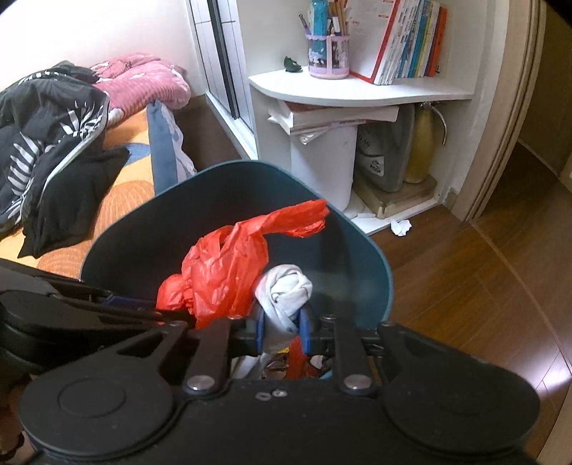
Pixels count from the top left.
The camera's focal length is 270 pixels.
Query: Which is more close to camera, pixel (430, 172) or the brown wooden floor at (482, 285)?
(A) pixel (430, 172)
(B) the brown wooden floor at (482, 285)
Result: (B) the brown wooden floor at (482, 285)
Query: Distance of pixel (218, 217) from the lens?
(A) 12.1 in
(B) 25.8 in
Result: (A) 12.1 in
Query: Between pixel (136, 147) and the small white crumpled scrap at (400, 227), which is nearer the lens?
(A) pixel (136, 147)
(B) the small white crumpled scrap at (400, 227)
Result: (A) pixel (136, 147)
